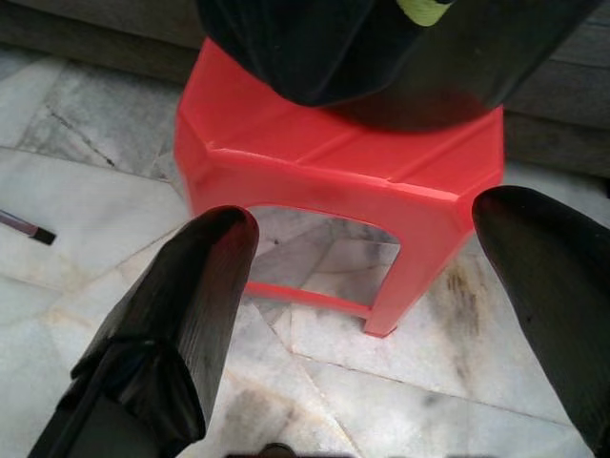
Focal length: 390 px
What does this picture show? A red plastic stool with dark items on top stands on a marble floor, seen between the two black fingers of a gripper.
Could you estimate how much farther the spot at (274, 127) is from the camera than the spot at (563, 227) in centimeters? A rough figure will do. Return JSON. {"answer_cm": 21}
How far does the camera sit from the red stool seen at (343, 172) in centimeters? A rough figure will do. Return JSON. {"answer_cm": 28}
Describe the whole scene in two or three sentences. The camera looks down at a red plastic stool on a pale marble floor with grey and brown markings, with a black gripper finger on each side. Dark items, including what looks like fabric with a yellow-green patch, rest on the stool. A thin dark stick-like object lies on the floor to the left, and a grey surface runs along the back.
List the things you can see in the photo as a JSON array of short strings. ["red plastic stool", "dark fabric item", "shiny black object", "marble floor", "thin dark stick-like object", "grey furniture or surface", "black gripper fingers"]
